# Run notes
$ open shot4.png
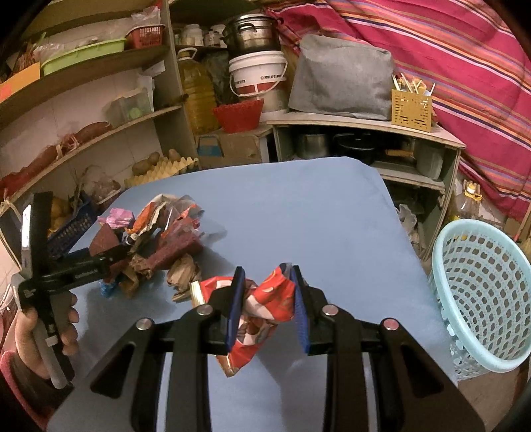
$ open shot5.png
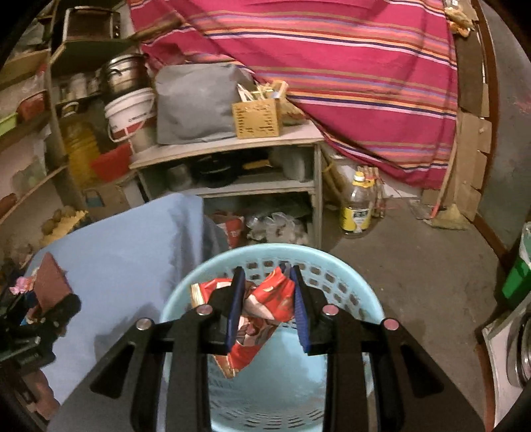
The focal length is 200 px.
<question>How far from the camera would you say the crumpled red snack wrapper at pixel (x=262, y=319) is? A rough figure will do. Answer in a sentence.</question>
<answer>Measured from the camera, the crumpled red snack wrapper at pixel (x=262, y=319) is 10 cm away.</answer>
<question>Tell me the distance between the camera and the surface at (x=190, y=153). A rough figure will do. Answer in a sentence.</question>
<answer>The distance from the camera to the surface at (x=190, y=153) comes out to 65 cm.</answer>
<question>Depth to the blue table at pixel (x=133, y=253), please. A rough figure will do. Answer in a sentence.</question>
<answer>The z-distance from the camera to the blue table at pixel (x=133, y=253) is 33 cm.</answer>
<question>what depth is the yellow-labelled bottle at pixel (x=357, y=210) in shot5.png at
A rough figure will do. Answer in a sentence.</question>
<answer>In camera coordinates, the yellow-labelled bottle at pixel (x=357, y=210) in shot5.png has a depth of 88 cm.</answer>
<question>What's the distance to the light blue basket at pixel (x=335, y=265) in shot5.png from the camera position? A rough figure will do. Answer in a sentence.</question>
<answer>In camera coordinates, the light blue basket at pixel (x=335, y=265) in shot5.png has a depth of 24 cm.</answer>
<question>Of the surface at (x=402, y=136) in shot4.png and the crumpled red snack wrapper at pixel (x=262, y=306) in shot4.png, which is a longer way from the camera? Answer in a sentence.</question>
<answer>Comparing how far the surface at (x=402, y=136) in shot4.png and the crumpled red snack wrapper at pixel (x=262, y=306) in shot4.png are from the camera, the farther is the surface at (x=402, y=136) in shot4.png.</answer>
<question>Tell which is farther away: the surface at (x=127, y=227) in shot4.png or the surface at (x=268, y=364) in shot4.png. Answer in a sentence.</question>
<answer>Of the surface at (x=127, y=227) in shot4.png and the surface at (x=268, y=364) in shot4.png, the one with the larger depth is the surface at (x=127, y=227) in shot4.png.</answer>
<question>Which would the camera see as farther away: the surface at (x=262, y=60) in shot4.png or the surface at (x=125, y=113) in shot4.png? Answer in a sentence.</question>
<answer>Of the surface at (x=262, y=60) in shot4.png and the surface at (x=125, y=113) in shot4.png, the more remote from the camera is the surface at (x=262, y=60) in shot4.png.</answer>
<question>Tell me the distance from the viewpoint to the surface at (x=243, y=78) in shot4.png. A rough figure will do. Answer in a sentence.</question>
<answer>In camera coordinates, the surface at (x=243, y=78) in shot4.png has a depth of 82 cm.</answer>
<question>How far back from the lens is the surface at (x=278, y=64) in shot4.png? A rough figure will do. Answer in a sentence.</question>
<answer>The distance between the lens and the surface at (x=278, y=64) in shot4.png is 78 cm.</answer>
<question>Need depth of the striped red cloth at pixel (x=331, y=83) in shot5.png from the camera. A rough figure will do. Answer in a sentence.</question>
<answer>The distance from the camera to the striped red cloth at pixel (x=331, y=83) in shot5.png is 75 cm.</answer>
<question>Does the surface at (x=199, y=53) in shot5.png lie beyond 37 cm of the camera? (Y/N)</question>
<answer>Y.</answer>
